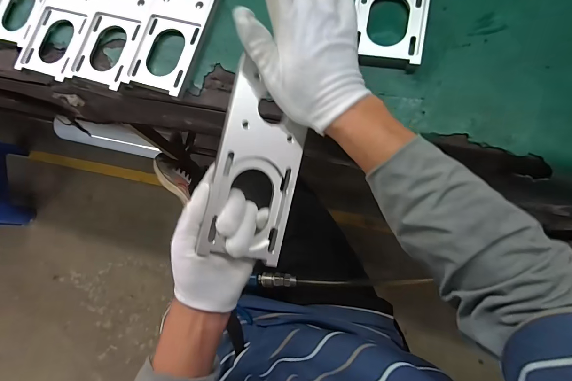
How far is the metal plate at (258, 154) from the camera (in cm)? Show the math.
Edges: (247, 54), (200, 254)
True size ≈ 20.8 cm
Size in pixels = √((247 - 200)² + (254 - 54)²) = 205 px
Focal length ≈ 290 px
Distance from the camera = focal length × true size / size in pixels = 290 × 20.8 / 205 = 29.4 cm
